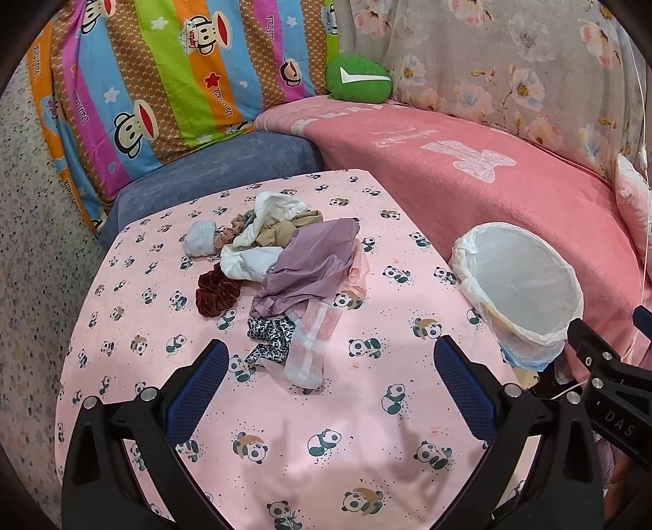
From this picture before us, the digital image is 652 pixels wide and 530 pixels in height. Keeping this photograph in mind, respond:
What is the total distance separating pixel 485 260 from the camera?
424mm

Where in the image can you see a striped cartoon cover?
(163, 69)

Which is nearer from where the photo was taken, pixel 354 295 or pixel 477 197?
pixel 354 295

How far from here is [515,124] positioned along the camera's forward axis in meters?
0.702

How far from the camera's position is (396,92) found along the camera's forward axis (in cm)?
106.0

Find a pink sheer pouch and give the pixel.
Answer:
(312,347)

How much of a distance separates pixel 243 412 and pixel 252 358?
0.191ft

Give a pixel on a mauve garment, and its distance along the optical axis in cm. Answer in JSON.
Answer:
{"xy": [310, 265], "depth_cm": 26.2}

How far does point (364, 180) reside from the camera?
524 millimetres

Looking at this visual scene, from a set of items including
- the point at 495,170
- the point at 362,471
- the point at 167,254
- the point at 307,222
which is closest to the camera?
the point at 362,471

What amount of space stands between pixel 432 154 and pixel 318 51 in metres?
0.953

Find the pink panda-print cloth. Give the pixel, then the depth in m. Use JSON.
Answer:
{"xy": [346, 428], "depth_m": 0.197}

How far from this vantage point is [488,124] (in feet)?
2.662

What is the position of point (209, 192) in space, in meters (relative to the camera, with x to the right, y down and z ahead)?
(-0.348, -0.213, 0.631)

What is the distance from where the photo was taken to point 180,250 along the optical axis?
1.289ft

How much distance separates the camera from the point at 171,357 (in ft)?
0.823

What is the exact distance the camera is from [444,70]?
0.778 m

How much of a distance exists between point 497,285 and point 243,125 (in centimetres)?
113.5

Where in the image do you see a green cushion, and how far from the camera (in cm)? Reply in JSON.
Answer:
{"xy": [359, 80], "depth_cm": 101.1}

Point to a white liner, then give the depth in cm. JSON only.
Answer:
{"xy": [522, 285], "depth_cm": 40.3}

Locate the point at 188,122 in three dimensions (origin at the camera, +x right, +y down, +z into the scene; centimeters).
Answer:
(-56.2, -56.8, 74.5)

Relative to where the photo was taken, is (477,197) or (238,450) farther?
(477,197)

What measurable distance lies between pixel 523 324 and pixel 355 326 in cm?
39.5
